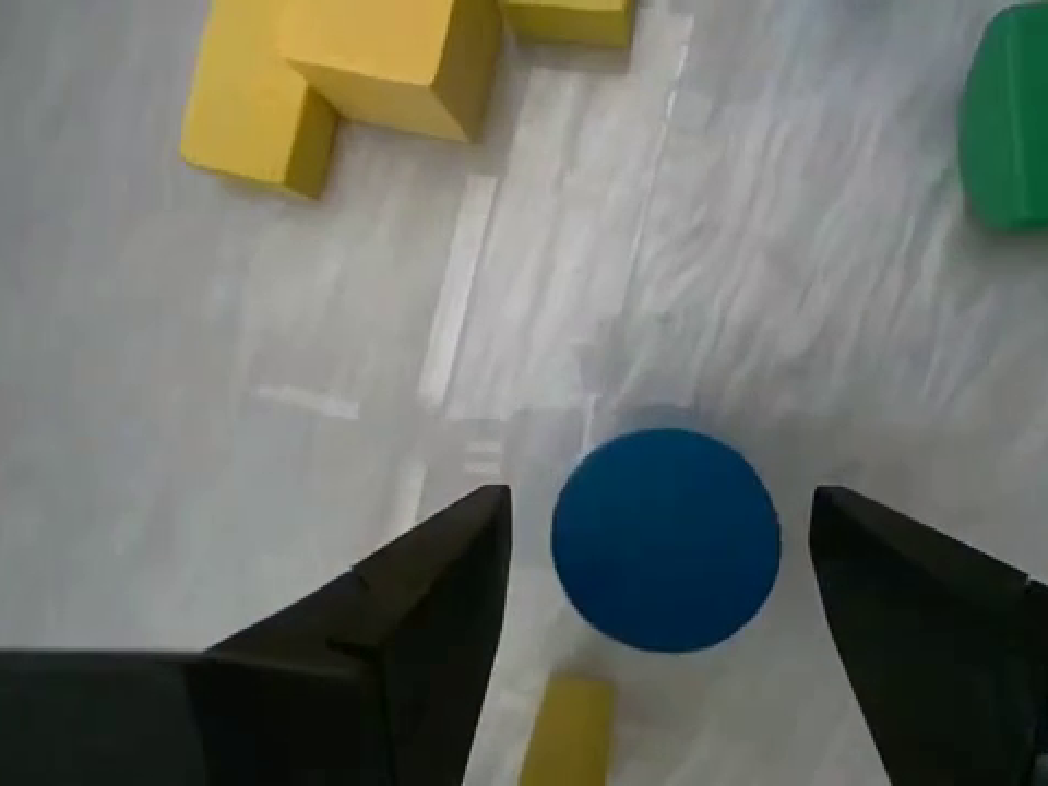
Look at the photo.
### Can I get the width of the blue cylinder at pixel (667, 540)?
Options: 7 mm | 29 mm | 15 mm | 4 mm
29 mm

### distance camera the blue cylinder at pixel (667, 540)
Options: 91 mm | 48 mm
91 mm

